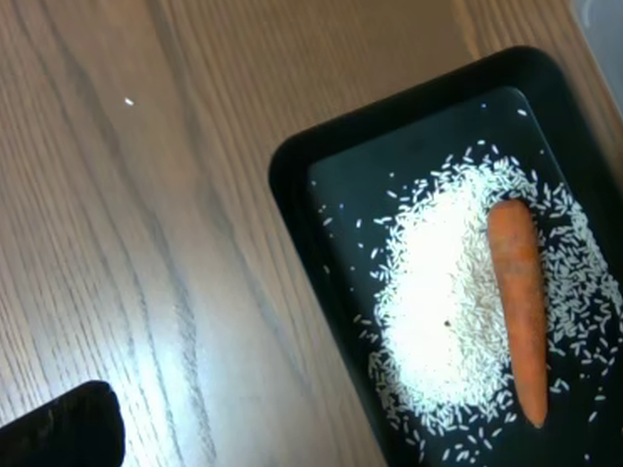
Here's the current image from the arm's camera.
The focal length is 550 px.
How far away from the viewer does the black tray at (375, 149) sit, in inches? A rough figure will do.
14 in or so.
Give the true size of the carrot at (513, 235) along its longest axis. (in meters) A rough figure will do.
It measures roughly 0.14 m.
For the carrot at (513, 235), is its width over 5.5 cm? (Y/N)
N.
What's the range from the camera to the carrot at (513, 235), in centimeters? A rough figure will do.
Maybe 33 cm.
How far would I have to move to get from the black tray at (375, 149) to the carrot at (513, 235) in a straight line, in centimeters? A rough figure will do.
Straight line: 10 cm.
